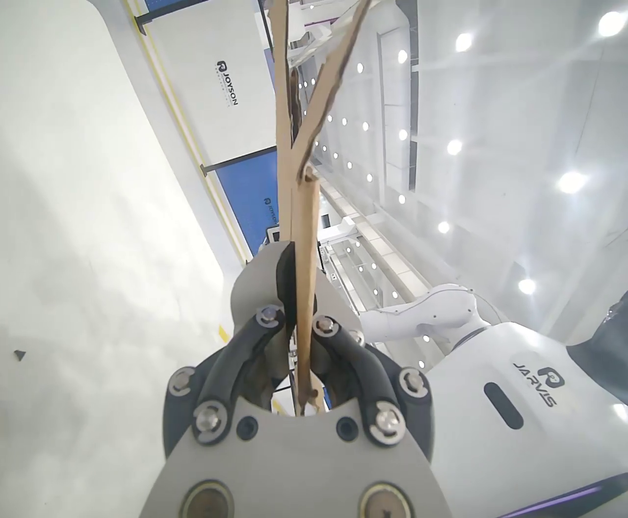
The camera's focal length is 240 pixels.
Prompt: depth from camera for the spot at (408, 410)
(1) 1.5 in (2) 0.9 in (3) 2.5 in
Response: 3

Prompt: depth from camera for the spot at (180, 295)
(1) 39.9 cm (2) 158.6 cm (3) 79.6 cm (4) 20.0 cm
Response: 1

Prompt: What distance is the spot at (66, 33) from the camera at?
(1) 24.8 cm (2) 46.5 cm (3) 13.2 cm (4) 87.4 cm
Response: 1

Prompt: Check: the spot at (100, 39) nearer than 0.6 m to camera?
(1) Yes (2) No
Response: 1

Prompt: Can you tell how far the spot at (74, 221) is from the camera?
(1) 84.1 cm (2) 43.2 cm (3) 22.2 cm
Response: 3

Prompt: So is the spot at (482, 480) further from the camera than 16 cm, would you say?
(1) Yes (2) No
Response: 1

